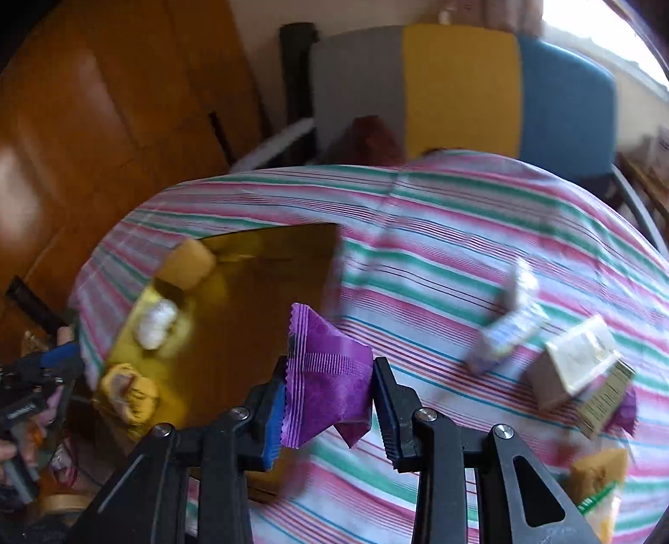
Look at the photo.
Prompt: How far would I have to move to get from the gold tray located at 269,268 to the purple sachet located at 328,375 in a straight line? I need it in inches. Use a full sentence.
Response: As the crow flies, the gold tray located at 269,268 to the purple sachet located at 328,375 is 10.5 inches.

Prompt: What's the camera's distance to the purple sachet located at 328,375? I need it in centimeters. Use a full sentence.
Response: Along the camera's viewing axis, the purple sachet located at 328,375 is 9.4 centimeters out.

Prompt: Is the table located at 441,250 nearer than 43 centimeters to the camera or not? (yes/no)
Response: yes

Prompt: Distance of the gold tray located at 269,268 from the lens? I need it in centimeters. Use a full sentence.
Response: The gold tray located at 269,268 lies at roughly 34.2 centimeters from the camera.

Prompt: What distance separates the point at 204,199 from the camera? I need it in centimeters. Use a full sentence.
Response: The point at 204,199 appears at a camera distance of 57.6 centimeters.

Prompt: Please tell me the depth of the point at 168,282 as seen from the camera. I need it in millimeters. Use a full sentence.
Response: The distance between the lens and the point at 168,282 is 338 millimeters.

